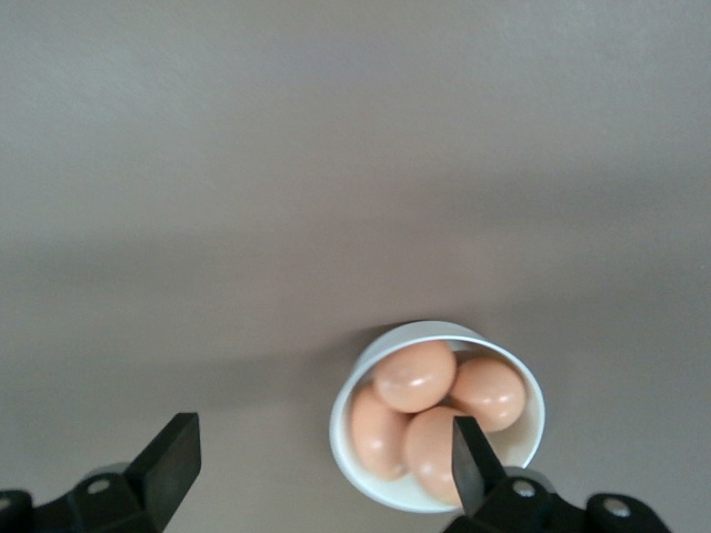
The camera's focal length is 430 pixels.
Give me the depth of pixel (629, 396). In cm, please. Just the number. Answer: 28.9
Which of pixel (106, 116) and pixel (32, 378) is at the front, depth-wise? Answer: pixel (106, 116)
Guess how far pixel (531, 405) is from the lens. In cm, please. Just the number. Answer: 25.3
what depth is pixel (401, 247) at
In cm, please. Just the number. Answer: 25.5
In the actual world, pixel (106, 116) is how far from pixel (531, 405) in cm? Just the number. Answer: 29.0
Distance of pixel (689, 401) from the lens in cm? Just the number. Answer: 29.1
